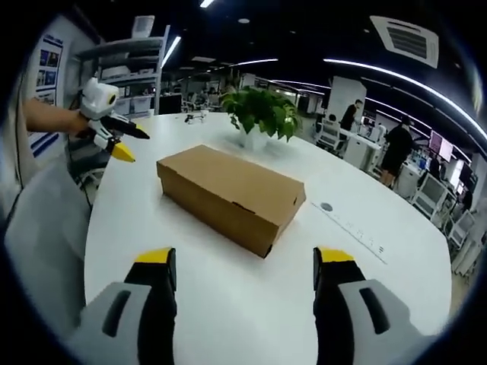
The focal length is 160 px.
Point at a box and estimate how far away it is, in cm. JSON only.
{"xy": [246, 201], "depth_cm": 25.1}
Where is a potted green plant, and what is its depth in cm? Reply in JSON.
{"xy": [262, 114], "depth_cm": 61.5}
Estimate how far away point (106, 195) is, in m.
0.319
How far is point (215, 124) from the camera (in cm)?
115.3
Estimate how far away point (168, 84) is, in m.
5.319
